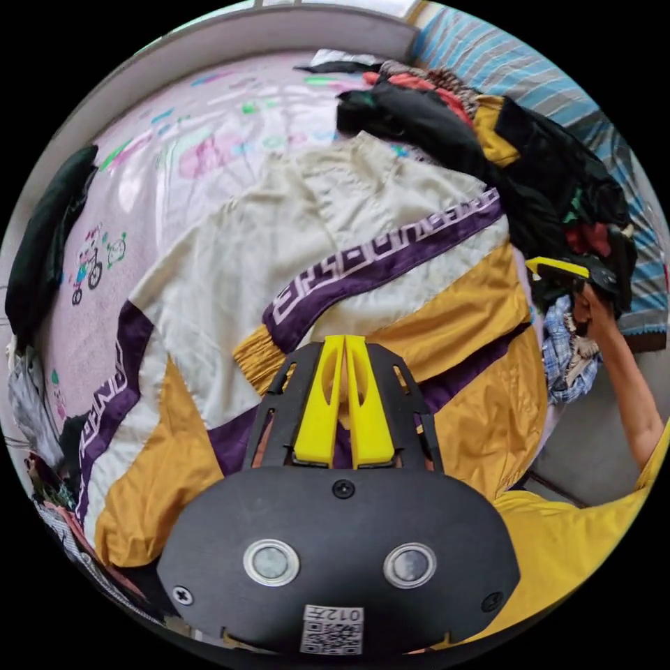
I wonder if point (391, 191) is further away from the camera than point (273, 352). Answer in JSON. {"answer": true}
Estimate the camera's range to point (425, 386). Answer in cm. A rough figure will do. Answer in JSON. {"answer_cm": 28}
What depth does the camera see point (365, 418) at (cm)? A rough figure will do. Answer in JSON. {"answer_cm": 7}
